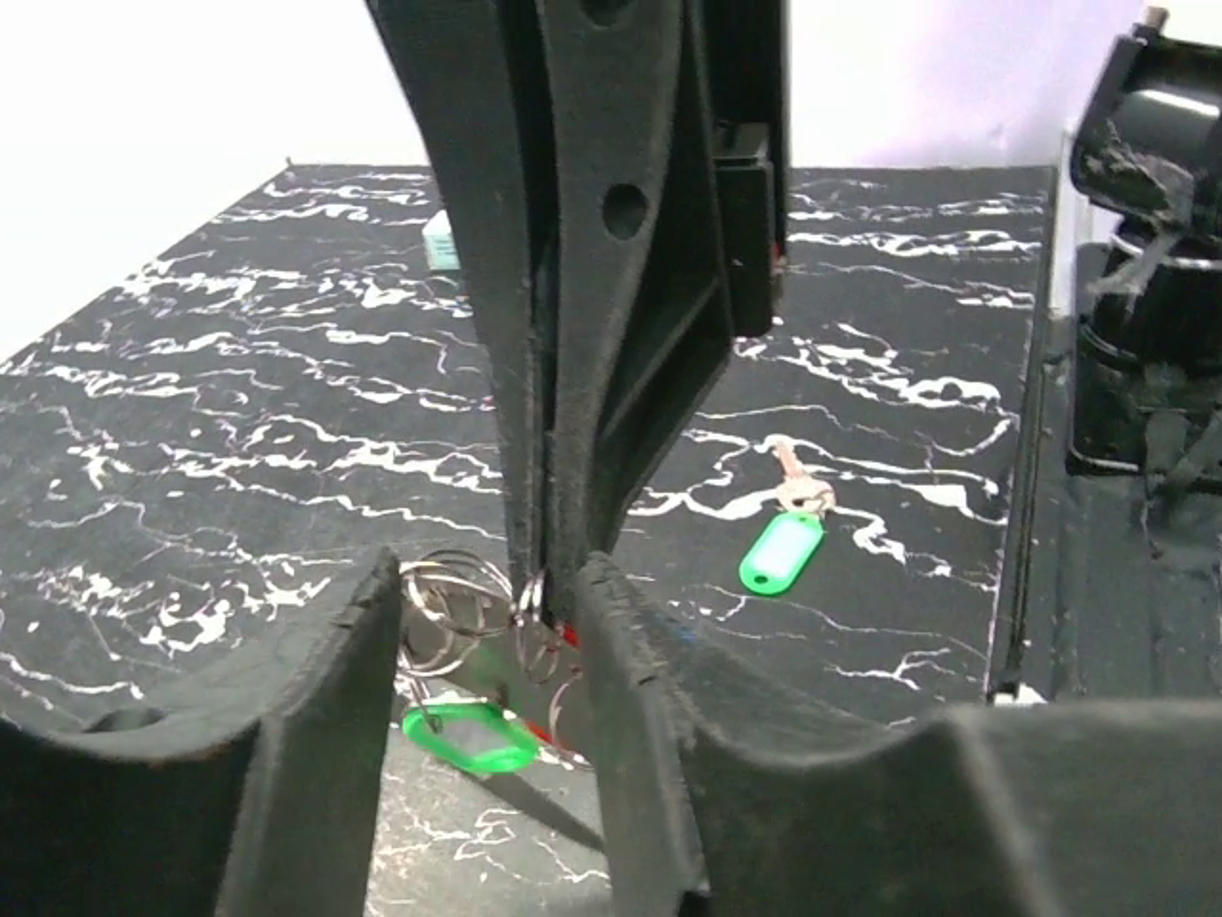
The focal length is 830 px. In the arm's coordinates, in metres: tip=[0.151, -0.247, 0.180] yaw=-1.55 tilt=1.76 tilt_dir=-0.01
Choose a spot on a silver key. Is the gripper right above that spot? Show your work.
Silver key: pixel (802, 491)
Going straight down, the gripper lands at: (510, 656)
Gap right in the picture ≈ 0.115 m
Gap up in the picture ≈ 0.183 m
Picture right, in the arm's axes = (cos(yaw), sin(yaw)) = (cos(-1.55), sin(-1.55)) = (0.021, -1.000)
Picture up, in the arm's axes = (-sin(yaw), cos(yaw)) = (1.000, 0.021)
Move = gap right * picture right + gap up * picture up = 0.115 * (0.021, -1.000) + 0.183 * (1.000, 0.021) = (0.185, -0.111) m
New position = tip + move = (0.151, -0.247) + (0.185, -0.111) = (0.336, -0.358) m
Distance to move = sqrt(0.185^2 + (-0.111)^2) = 0.216 m
Lined up (within 0.02 m)? 0.216 >= 0.02, so no
